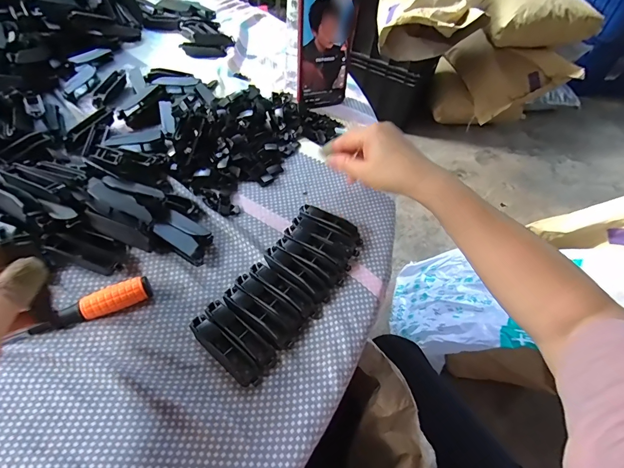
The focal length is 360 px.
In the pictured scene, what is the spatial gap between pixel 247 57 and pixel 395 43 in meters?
1.12

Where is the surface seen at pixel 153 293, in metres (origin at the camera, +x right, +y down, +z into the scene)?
(-0.147, 0.055, 0.334)

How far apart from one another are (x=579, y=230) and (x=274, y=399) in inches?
39.75

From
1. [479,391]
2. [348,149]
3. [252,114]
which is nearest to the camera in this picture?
[348,149]

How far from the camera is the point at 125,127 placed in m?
0.48

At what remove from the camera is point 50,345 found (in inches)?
11.66

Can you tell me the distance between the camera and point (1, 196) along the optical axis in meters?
0.33

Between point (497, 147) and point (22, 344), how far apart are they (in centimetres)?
218.4

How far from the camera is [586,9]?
1608 mm

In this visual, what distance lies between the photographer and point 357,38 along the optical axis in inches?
67.59

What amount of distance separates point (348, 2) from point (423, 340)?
0.84 metres

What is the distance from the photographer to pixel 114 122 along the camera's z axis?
474 mm

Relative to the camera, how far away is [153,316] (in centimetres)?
32.1

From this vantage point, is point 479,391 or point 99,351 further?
point 479,391

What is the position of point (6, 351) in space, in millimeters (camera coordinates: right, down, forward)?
(-245, 94, 289)

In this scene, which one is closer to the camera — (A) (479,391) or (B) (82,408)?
(B) (82,408)

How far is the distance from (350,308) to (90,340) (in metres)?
0.23

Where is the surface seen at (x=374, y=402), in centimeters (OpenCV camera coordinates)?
(9.1, 24.6, 52.6)

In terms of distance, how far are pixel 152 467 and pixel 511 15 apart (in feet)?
6.50

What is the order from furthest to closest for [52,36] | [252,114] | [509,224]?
[52,36], [252,114], [509,224]

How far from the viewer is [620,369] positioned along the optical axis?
257mm

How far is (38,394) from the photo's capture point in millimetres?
276

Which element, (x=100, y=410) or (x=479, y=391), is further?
(x=479, y=391)
